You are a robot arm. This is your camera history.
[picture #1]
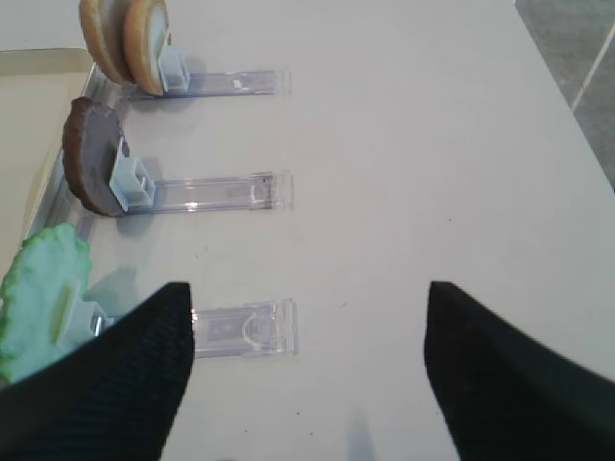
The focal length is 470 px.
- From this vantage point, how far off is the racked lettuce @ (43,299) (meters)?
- Roughly 0.272 meters.
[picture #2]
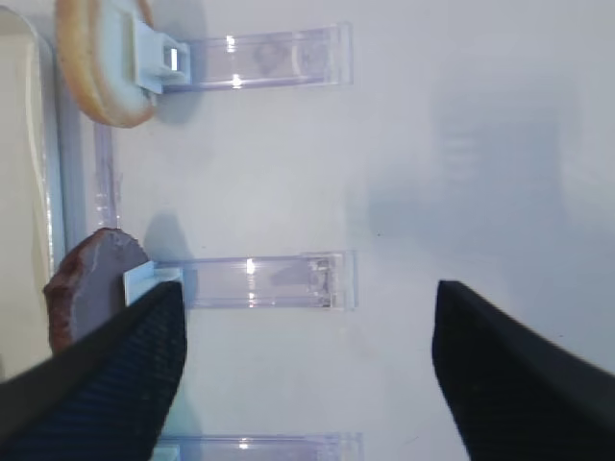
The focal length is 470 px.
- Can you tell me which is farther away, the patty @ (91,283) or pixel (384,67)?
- Pixel (384,67) is the more distant one.
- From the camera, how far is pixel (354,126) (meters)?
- Looks like 0.303 meters.
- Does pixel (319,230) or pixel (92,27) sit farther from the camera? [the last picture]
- I'd go with pixel (319,230).
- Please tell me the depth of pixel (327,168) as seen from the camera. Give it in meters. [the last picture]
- Somewhere near 0.308 meters.
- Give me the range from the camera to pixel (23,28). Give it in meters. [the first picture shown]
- Roughly 0.575 meters from the viewpoint.
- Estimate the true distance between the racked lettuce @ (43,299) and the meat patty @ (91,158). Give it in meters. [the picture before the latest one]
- approx 0.113 meters
